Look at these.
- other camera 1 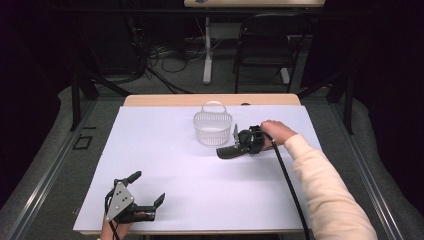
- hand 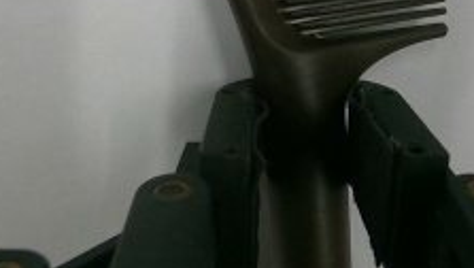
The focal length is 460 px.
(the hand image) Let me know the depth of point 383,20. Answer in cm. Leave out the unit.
8.0
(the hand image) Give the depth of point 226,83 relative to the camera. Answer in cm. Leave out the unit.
10.3
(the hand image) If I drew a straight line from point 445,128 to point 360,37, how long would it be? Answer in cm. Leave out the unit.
5.3
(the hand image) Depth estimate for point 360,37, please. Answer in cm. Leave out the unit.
8.0
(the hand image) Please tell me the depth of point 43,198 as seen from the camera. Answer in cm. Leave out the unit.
10.8
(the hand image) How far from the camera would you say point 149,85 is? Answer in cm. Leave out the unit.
10.1
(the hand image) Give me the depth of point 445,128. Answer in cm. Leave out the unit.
11.8
